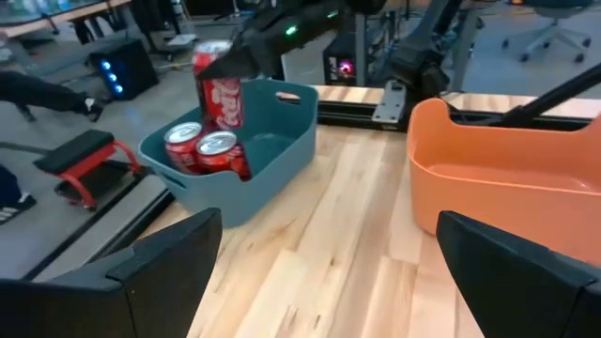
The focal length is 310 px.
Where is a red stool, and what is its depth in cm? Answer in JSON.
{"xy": [76, 162], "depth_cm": 187.8}
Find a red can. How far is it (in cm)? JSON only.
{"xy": [222, 158], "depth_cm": 40.9}
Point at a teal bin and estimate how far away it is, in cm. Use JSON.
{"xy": [276, 132], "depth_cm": 65.2}
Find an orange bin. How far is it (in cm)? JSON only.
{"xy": [520, 201], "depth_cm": 31.4}
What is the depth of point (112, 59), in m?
3.193
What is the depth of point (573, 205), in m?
0.296
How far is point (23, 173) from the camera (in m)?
2.500
